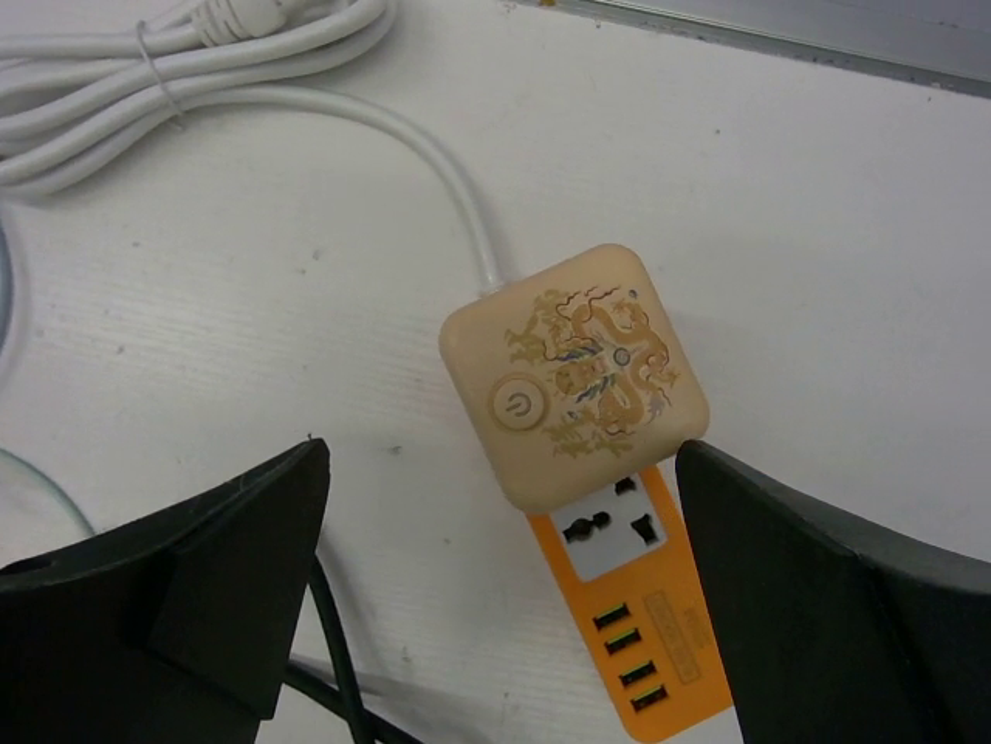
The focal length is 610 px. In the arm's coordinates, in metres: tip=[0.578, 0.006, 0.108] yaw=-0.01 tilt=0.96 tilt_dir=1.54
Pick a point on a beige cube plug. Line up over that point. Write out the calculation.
Beige cube plug: at (579, 391)
Spot straight below the gripper: (502, 454)
Offset right in the image ≈ 0.019 m
Offset up in the image ≈ 0.015 m
Image right, in the arm's axes = (cos(yaw), sin(yaw)) = (cos(-0.01), sin(-0.01)) = (1.000, -0.010)
Image up, in the arm's axes = (-sin(yaw), cos(yaw)) = (0.010, 1.000)
Move = offset right * image right + offset up * image up = 0.019 * (1.000, -0.010) + 0.015 * (0.010, 1.000) = (0.019, 0.015) m
New position = tip + move = (0.578, 0.006) + (0.019, 0.015) = (0.597, 0.021) m
Distance to move = sqrt(0.019^2 + 0.015^2) = 0.024 m
Already lined up (within 0.02 m)? 0.024 >= 0.02, so no
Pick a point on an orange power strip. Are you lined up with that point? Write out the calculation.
Orange power strip: at (641, 616)
Spot straight below the gripper: (502, 454)
Offset right in the image ≈ 0.049 m
Offset up in the image ≈ -0.058 m
Image right, in the arm's axes = (cos(yaw), sin(yaw)) = (cos(-0.01), sin(-0.01)) = (1.000, -0.010)
Image up, in the arm's axes = (-sin(yaw), cos(yaw)) = (0.010, 1.000)
Move = offset right * image right + offset up * image up = 0.049 * (1.000, -0.010) + (-0.058) * (0.010, 1.000) = (0.048, -0.058) m
New position = tip + move = (0.578, 0.006) + (0.048, -0.058) = (0.626, -0.052) m
Distance to move = sqrt(0.048^2 + (-0.058)^2) = 0.075 m
Lined up (within 0.02 m)? 0.075 >= 0.02, so no
